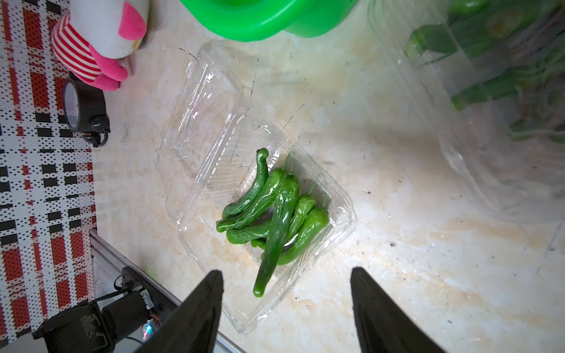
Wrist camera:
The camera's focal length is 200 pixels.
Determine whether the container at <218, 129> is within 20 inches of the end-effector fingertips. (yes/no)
yes
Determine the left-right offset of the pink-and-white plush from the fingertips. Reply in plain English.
Measured sideways from the fingers, the position of the pink-and-white plush is 10.2 inches to the left.
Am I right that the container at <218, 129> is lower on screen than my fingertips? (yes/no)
No.
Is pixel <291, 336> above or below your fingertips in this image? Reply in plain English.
Pixel <291, 336> appears below the fingertips in the image.
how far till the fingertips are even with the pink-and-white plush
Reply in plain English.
Depth-wise, along the approach, the pink-and-white plush lies in front of the fingers by 10.1 inches.
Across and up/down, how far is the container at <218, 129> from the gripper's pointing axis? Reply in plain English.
The alignment correction needed for the container at <218, 129> in the end effector's frame is 3.4 inches to the left and 0.8 inches up.
